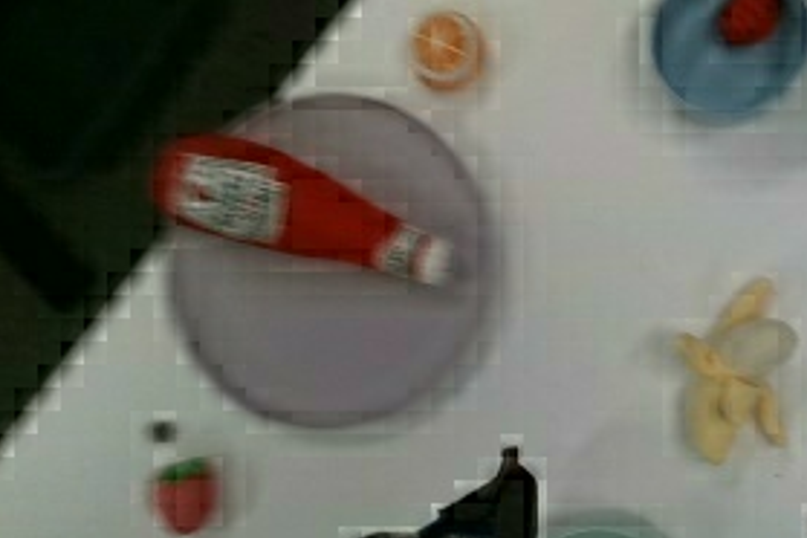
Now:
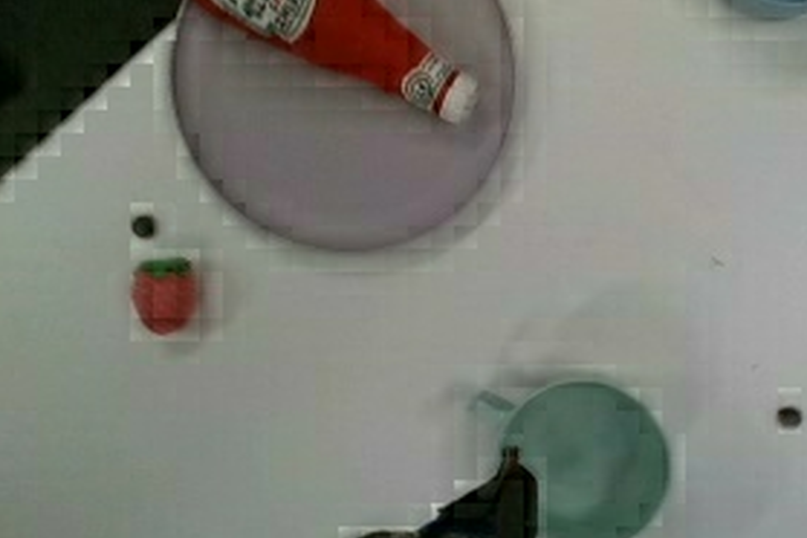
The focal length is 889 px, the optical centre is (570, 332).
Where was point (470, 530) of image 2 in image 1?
on the gripper
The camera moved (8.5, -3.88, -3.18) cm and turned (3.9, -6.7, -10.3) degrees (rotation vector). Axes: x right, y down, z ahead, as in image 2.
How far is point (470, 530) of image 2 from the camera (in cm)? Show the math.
Match in image 1: it moves with the camera, so can't triangulate
Depth ~ 12.8 cm
